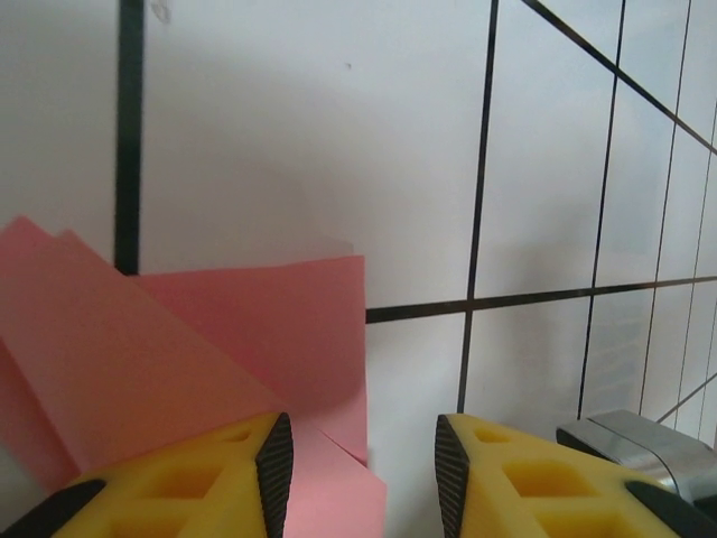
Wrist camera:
Operator: depth check: the surface at (x=343, y=381) vs the surface at (x=230, y=265), which is farther
Robot: The surface at (x=343, y=381) is deeper.
Operator: Distance from camera: which is greater, the surface at (x=372, y=490) or the surface at (x=216, y=248)?
Robot: The surface at (x=372, y=490) is the farther one.
Operator: Can you tell if the surface at (x=482, y=307) is more than 30 cm away from the camera? Write 1 for yes and 0 for no.
Robot: 0
Operator: What depth would a depth sensor at the camera report for the surface at (x=678, y=98) in centimeters?
Robot: About 26.4 cm from the camera.
